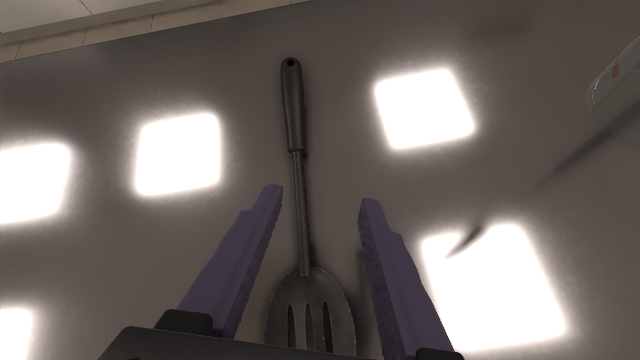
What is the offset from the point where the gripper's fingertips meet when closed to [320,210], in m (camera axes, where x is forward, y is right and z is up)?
(0.084, 0.000, -0.013)

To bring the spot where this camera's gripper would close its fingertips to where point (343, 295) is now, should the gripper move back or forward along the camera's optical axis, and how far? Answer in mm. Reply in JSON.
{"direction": "forward", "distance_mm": 46}

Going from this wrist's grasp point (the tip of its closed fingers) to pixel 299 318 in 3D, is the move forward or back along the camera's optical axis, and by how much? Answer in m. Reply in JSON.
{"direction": "forward", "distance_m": 0.047}

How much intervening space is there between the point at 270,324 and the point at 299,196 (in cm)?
10.3

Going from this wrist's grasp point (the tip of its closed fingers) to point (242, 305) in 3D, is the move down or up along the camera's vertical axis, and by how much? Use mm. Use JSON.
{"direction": "down", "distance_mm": 26}

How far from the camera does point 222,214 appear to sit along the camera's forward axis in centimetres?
26.0

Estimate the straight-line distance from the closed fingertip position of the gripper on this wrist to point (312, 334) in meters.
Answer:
0.115

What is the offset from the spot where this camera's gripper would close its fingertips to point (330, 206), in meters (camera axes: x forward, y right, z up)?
(0.085, 0.009, -0.010)

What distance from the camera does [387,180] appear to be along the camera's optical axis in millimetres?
257

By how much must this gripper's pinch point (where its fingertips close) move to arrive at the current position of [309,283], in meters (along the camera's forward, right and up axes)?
(0.056, -0.009, -0.069)

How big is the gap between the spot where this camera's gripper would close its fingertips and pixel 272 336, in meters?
0.111

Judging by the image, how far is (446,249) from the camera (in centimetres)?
22.8

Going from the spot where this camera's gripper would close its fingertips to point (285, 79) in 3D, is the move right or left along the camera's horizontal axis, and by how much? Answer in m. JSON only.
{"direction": "left", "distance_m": 0.038}

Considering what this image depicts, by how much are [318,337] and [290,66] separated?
10.39 inches

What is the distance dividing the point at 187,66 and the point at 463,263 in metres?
0.367

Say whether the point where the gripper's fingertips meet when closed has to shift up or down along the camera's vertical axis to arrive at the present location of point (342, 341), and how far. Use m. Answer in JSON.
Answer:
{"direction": "down", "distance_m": 0.105}

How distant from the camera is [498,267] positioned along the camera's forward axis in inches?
8.63

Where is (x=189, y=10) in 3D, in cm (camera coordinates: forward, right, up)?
(180.8, -85.5, 111.1)

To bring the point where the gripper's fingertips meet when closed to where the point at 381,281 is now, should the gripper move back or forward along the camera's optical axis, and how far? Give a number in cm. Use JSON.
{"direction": "back", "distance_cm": 6.6}

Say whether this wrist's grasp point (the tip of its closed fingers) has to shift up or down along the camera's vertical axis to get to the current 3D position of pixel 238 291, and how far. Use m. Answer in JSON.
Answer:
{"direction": "down", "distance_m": 0.019}
